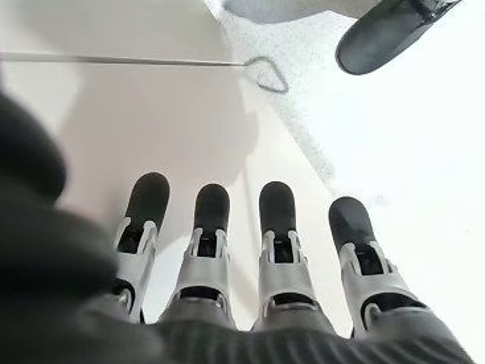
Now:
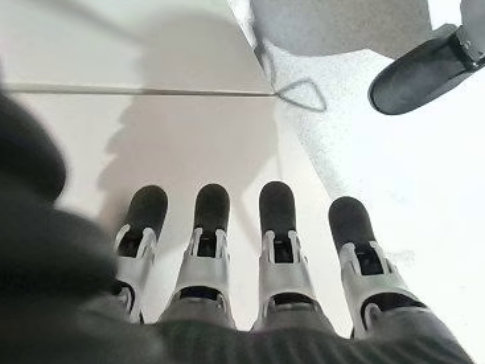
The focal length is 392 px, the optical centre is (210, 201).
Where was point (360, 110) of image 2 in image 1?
[329, 73]
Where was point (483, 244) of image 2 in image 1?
[455, 189]
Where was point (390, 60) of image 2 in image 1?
[353, 20]
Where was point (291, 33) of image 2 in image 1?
[253, 2]
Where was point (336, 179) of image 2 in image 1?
[312, 143]
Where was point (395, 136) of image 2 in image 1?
[365, 96]
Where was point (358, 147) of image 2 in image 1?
[330, 109]
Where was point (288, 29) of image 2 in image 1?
out of view
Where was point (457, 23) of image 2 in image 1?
out of view
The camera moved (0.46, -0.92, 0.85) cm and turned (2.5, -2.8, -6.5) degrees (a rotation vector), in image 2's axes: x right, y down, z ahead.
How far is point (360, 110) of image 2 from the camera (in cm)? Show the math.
Same point in image 1: (329, 73)
Lens distortion: small
Corrected for the turn = (329, 73) rotated by (-2.5, 2.8, 6.5) degrees = (362, 105)
Shift in y = 105 - 110 = -5 px, too small to triangulate
Depth ≈ 50.5 cm
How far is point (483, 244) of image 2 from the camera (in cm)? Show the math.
Same point in image 1: (455, 189)
Lens distortion: small
Corrected for the turn = (455, 189) rotated by (-2.5, 2.8, 6.5) degrees = (482, 236)
Shift in y = 236 - 244 = -8 px, too small to triangulate
Depth ≈ 48.8 cm
